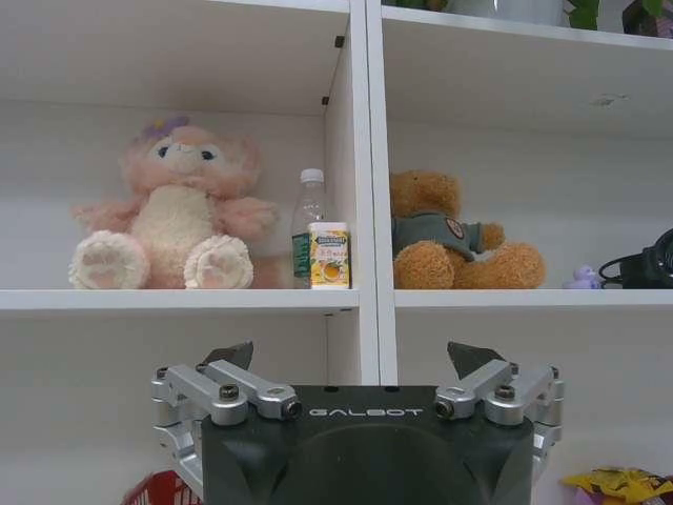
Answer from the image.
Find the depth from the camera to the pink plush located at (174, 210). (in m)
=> 0.51 meters
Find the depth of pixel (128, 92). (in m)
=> 0.62 meters
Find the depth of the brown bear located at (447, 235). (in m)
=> 0.58 meters
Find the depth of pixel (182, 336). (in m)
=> 0.61 meters
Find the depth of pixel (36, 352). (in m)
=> 0.58 meters
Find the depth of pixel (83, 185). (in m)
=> 0.63 meters
